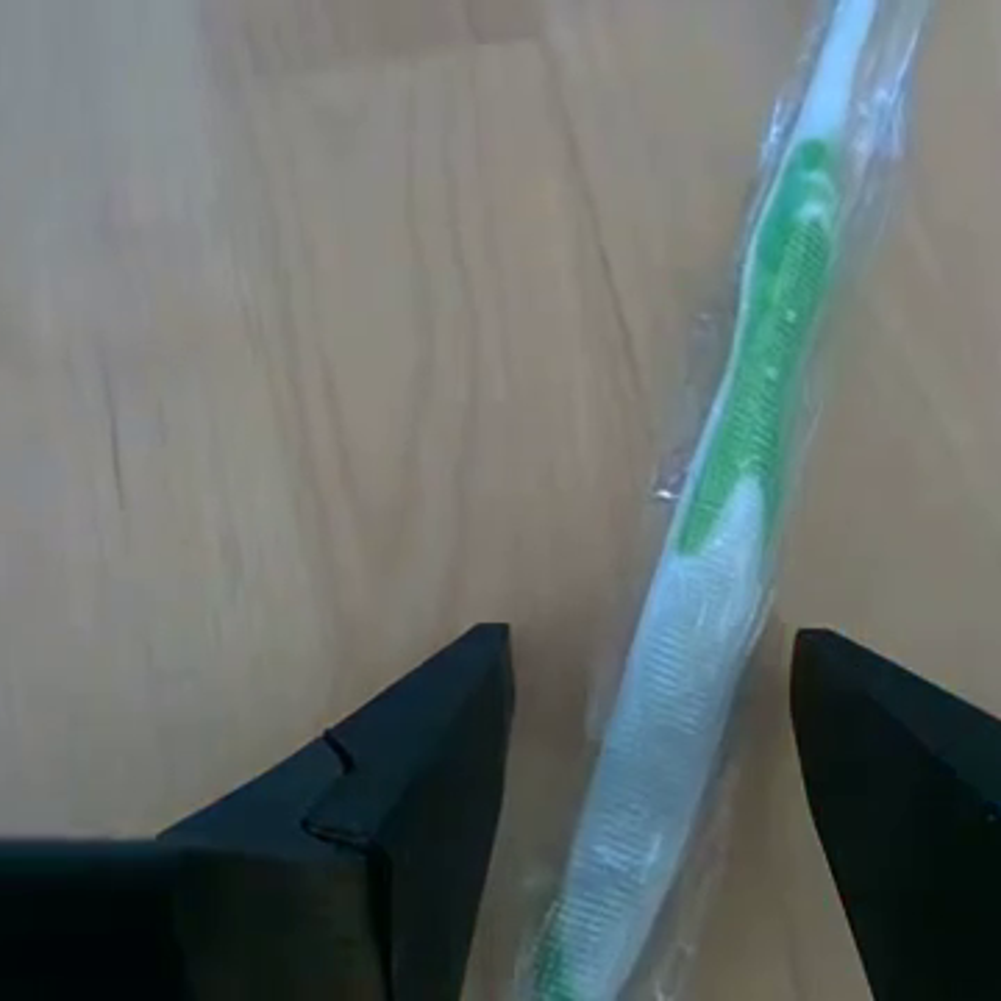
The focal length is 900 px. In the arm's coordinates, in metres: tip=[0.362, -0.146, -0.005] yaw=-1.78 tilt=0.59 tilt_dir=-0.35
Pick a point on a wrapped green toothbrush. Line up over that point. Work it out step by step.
Wrapped green toothbrush: at (718, 529)
Going straight down, the gripper lands at: (647, 666)
Gap right in the picture ~ 0.009 m
Gap up in the picture ~ 0.017 m
Picture right, in the arm's axes = (cos(yaw), sin(yaw)) = (cos(-1.78), sin(-1.78)) = (-0.208, -0.978)
Picture up, in the arm's axes = (-sin(yaw), cos(yaw)) = (0.978, -0.208)
Move = gap right * picture right + gap up * picture up = 0.009 * (-0.208, -0.978) + 0.017 * (0.978, -0.208) = (0.015, -0.012) m
Goal = tip + move = (0.362, -0.146) + (0.015, -0.012) = (0.377, -0.158) m
Length of the move = sqrt(0.015**2 + (-0.012)**2) = 0.019 m
Already lined up (within 0.02 m)? 0.019 < 0.02, so yes
